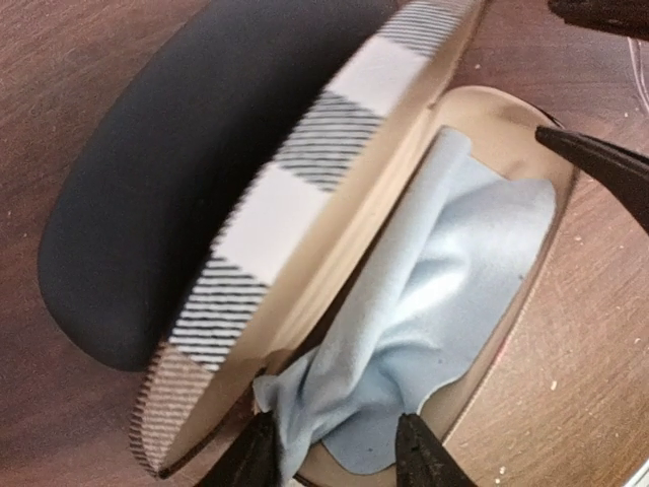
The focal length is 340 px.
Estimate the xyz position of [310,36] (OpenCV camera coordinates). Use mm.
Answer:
(-7, -63, 85)

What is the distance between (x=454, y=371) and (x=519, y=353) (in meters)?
0.064

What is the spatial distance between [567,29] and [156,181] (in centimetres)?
24.2

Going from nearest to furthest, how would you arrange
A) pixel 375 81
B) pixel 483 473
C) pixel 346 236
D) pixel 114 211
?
pixel 375 81
pixel 114 211
pixel 346 236
pixel 483 473

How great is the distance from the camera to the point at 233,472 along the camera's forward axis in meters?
0.061

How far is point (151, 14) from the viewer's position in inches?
4.31

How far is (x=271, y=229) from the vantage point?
0.163 ft

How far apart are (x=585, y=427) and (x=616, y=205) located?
13.3cm

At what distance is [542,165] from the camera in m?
0.102

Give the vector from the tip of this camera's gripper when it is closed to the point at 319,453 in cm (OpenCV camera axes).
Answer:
(-0.5, 1.1, 0.4)

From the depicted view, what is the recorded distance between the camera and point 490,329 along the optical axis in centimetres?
9.7

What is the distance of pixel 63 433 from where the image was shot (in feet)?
0.330

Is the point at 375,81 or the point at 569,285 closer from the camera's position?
the point at 375,81

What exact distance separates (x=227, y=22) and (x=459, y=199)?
0.302 feet

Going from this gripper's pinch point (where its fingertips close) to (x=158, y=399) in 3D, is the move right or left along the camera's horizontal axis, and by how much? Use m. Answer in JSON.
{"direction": "left", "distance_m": 0.030}

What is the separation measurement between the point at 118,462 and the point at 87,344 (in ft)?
0.227

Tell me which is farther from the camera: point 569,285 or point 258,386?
point 569,285

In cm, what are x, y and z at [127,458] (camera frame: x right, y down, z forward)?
(-8.5, 8.4, 10.6)

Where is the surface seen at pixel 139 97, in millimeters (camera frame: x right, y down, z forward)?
(-55, -44, 79)

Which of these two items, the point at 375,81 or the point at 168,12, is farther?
the point at 168,12

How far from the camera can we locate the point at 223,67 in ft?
0.266

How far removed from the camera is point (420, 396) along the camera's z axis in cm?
9.5

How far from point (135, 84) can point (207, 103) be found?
0.026 metres

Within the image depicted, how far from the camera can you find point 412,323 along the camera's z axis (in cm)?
10.5

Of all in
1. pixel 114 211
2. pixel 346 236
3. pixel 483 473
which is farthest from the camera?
pixel 483 473

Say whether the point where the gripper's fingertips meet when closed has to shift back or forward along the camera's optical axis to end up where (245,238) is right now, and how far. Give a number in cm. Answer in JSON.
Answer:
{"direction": "back", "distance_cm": 4.3}

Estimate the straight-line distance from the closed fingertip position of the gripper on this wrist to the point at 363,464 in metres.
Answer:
0.017
